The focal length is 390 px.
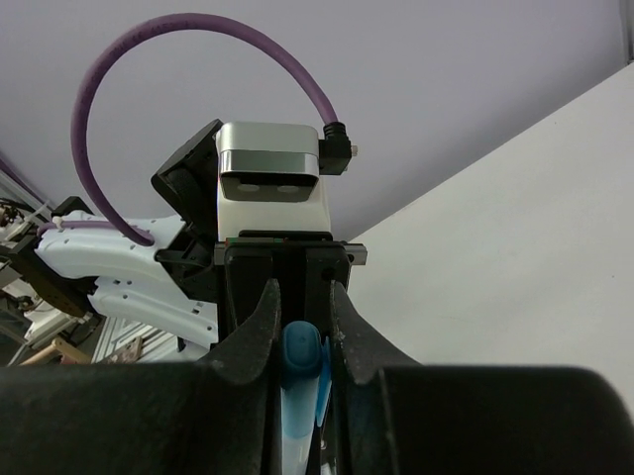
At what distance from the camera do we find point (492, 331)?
1.495 feet

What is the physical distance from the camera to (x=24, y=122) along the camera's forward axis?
1.895 feet

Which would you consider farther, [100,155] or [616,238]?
[100,155]

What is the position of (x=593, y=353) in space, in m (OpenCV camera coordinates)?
(0.279, 0.116, 0.383)

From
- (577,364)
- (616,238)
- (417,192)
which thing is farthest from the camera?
(417,192)

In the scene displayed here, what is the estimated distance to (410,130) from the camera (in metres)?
0.702

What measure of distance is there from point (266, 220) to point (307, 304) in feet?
0.153

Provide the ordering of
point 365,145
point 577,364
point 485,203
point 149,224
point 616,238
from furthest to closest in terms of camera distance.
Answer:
point 365,145, point 485,203, point 616,238, point 577,364, point 149,224

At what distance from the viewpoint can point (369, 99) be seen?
65.8 centimetres

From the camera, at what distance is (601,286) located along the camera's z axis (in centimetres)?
42.4

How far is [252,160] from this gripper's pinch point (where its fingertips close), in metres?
0.057

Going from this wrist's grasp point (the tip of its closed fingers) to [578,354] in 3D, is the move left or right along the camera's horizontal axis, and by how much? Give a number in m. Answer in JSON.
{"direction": "right", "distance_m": 0.269}

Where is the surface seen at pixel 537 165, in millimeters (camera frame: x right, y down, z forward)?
(351, -115, 607)

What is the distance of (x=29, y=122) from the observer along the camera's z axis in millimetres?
579

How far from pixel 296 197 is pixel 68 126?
570mm

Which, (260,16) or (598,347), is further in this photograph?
(260,16)

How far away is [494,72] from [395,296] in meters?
0.440

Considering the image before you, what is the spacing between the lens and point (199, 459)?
0.128ft

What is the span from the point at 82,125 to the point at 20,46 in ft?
1.643

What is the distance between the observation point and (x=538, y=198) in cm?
56.1

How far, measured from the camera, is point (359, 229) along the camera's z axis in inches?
30.97

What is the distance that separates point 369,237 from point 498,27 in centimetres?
41.4

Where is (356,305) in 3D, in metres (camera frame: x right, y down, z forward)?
(0.064, 0.104, 0.604)

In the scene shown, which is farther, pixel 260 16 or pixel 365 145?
pixel 365 145

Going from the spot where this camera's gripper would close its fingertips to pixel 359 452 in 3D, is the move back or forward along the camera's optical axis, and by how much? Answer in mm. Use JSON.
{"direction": "back", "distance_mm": 89}

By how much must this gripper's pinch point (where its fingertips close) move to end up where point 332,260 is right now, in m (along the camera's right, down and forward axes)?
(0.010, -0.010, 0.036)

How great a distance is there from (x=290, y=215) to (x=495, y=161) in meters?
0.586
